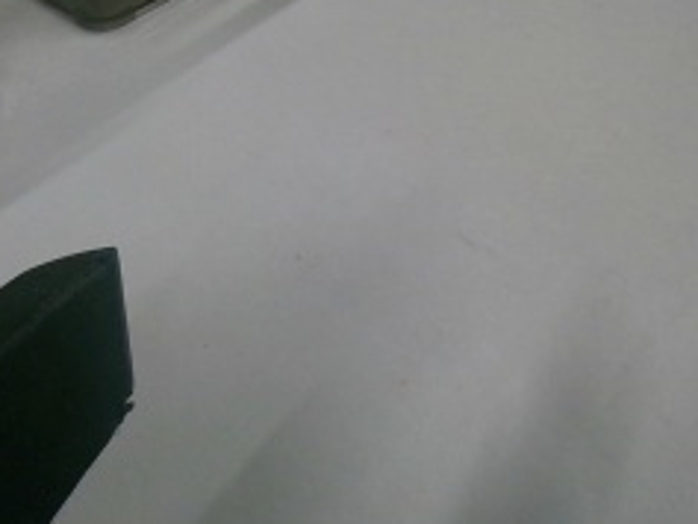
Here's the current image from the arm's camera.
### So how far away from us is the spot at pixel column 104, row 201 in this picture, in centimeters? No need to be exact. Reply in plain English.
Relative to the camera, the spot at pixel column 104, row 201 sits at a depth of 16 cm.

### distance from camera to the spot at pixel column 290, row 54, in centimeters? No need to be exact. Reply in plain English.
The spot at pixel column 290, row 54 is at a depth of 20 cm.

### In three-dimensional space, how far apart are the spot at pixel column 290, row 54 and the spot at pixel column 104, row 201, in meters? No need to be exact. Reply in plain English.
The vector from the spot at pixel column 290, row 54 to the spot at pixel column 104, row 201 has a length of 0.08 m.

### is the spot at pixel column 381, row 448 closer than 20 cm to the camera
Yes

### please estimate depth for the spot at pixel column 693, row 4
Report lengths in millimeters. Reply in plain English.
The camera is separated from the spot at pixel column 693, row 4 by 236 mm.

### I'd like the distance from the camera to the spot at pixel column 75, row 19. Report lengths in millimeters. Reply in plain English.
The camera sees the spot at pixel column 75, row 19 at a depth of 204 mm.

